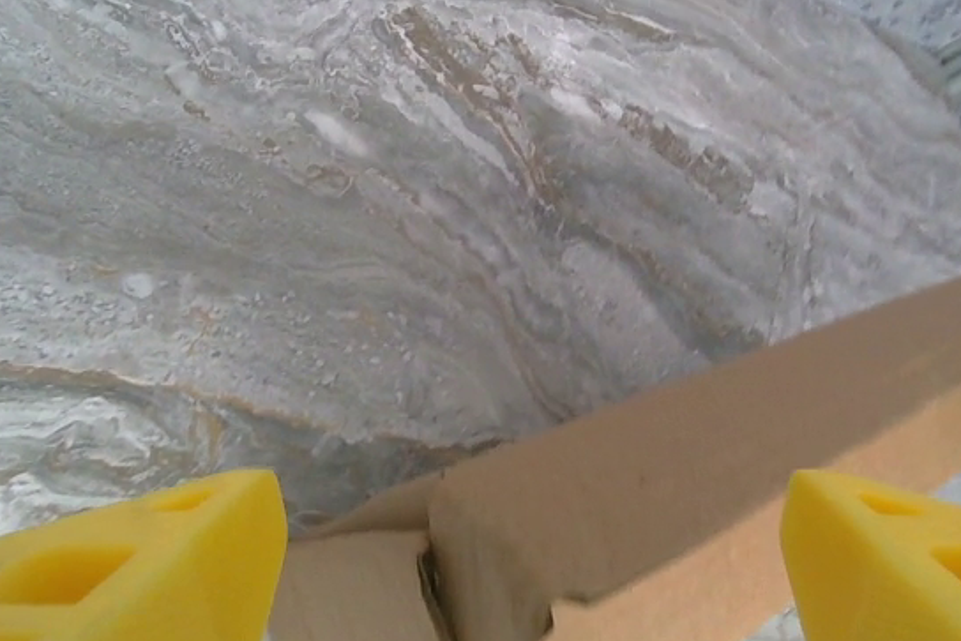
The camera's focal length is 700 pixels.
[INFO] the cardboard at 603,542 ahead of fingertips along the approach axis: 1.5 centimeters
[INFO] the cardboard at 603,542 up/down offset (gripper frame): 2.3 centimeters down
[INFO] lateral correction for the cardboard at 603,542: Right
